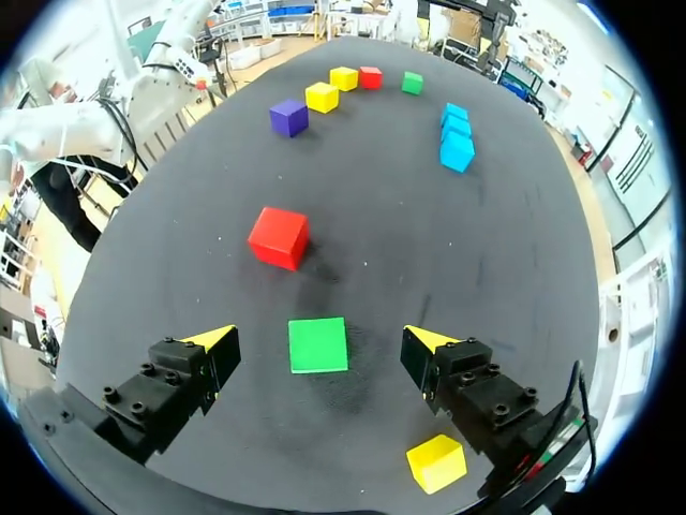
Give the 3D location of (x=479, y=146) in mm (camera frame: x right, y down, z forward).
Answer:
(208, -143, 236)

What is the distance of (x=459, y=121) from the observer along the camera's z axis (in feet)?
0.692

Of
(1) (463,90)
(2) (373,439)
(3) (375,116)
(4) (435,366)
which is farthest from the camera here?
(1) (463,90)

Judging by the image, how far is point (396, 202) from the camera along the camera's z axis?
0.188 m

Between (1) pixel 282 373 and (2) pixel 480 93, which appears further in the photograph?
(2) pixel 480 93

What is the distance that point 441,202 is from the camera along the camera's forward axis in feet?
0.625

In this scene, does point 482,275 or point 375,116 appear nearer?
point 482,275

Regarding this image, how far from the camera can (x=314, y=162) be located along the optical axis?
0.208m

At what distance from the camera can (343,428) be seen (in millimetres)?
114

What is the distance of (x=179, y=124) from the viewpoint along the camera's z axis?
0.440 meters

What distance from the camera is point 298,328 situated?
0.382ft

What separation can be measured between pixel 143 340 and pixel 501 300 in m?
0.307

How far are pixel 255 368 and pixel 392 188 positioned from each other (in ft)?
0.604

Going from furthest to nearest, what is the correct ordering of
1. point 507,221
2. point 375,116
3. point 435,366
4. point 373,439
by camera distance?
point 375,116
point 507,221
point 373,439
point 435,366

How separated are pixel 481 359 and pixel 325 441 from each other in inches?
4.57

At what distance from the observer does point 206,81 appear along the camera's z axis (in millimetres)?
379

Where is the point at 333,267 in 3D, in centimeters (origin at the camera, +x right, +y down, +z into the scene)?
(0.4, 1.3, 16.3)

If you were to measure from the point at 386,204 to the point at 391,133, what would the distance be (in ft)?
0.359

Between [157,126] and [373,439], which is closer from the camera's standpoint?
[373,439]

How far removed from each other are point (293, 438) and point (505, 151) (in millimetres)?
419

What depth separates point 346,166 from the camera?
206 mm

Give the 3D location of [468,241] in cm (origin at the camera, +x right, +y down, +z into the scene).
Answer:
(12.4, -0.7, 17.3)
